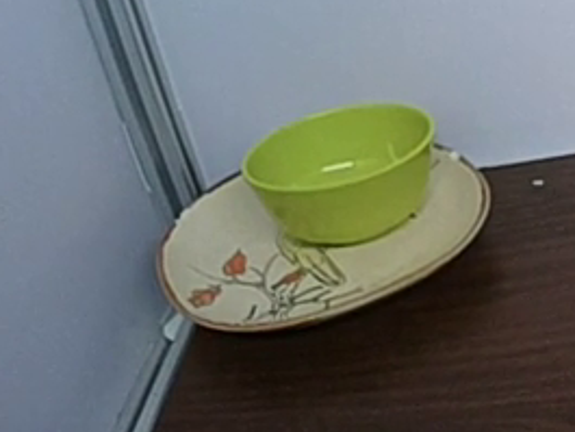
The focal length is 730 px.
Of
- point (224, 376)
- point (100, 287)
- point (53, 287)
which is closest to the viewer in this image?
point (224, 376)

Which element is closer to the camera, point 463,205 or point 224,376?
point 224,376

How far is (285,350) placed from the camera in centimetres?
36.9

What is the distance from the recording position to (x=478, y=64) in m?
0.46

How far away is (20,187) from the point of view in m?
0.38

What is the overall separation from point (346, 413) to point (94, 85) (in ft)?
0.91

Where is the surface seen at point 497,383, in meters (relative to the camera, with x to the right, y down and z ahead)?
(0.091, 0.074, 0.305)

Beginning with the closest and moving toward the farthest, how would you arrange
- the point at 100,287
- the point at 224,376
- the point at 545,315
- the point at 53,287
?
the point at 545,315
the point at 224,376
the point at 53,287
the point at 100,287

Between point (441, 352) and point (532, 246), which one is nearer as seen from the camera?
point (441, 352)

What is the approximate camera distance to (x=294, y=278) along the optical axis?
1.329 ft

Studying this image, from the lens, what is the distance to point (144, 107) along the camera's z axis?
0.50m

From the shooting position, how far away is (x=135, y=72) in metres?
0.49

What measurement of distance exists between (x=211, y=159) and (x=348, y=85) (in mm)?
117

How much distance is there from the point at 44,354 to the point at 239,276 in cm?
12.1

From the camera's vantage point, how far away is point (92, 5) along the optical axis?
0.46 m

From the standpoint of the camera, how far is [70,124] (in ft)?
1.43

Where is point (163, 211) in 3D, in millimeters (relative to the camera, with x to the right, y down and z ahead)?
(-90, -3, 530)

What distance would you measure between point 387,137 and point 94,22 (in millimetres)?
210

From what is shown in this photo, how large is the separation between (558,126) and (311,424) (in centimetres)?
27.5

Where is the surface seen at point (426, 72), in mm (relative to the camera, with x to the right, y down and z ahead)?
(91, -95, 469)

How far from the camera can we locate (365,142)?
1.503 ft

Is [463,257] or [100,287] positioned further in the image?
[100,287]

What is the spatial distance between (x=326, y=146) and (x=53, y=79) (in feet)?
0.58
